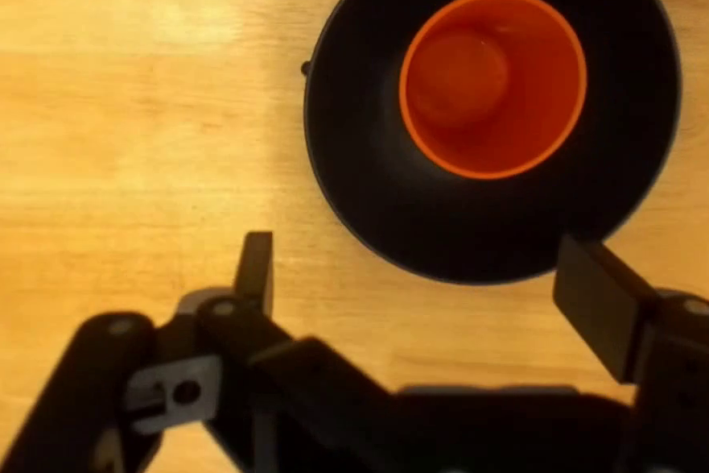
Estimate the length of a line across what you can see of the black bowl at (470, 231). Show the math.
True size: about 17.2 cm
Opposite edges: (323, 193), (658, 0)
Apparent size = sqrt((658 - 323)^2 + (193 - 0)^2) = 387 px
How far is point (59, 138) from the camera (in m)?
0.366
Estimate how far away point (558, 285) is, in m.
0.163
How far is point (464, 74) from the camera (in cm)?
33.4
